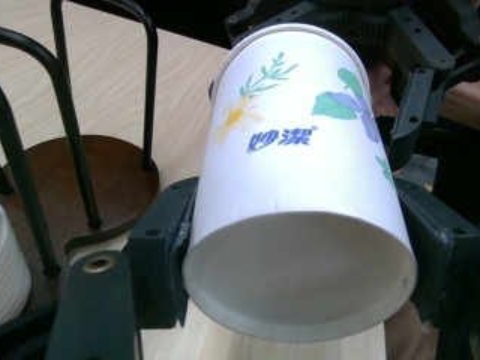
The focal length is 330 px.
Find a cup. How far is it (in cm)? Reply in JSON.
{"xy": [294, 186], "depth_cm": 6.2}
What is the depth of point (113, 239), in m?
0.217
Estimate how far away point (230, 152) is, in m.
0.075
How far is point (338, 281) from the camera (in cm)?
7.2
